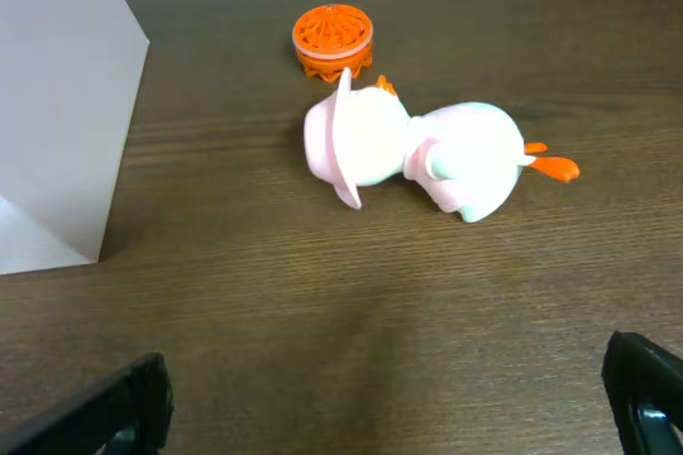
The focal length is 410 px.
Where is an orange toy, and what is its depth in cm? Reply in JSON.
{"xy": [333, 36], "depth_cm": 25.8}
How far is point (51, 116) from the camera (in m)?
0.189
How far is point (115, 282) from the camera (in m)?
0.205
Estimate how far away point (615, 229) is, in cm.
20.6
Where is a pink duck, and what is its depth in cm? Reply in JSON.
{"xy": [407, 144], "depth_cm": 19.3}
